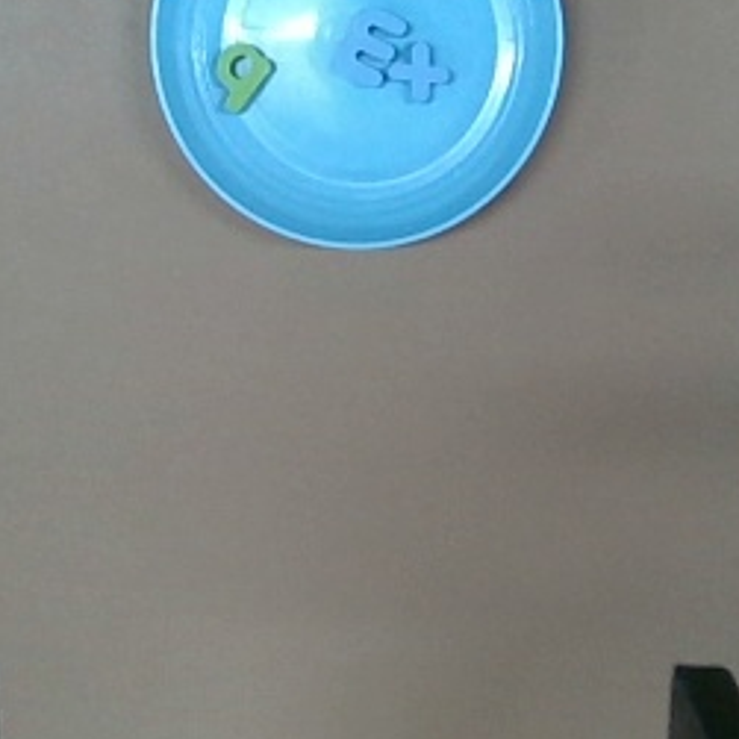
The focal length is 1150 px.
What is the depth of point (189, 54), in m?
0.562
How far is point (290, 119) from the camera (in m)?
0.576
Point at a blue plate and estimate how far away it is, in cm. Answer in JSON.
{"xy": [357, 22], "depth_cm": 56.5}
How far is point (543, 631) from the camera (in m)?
0.626
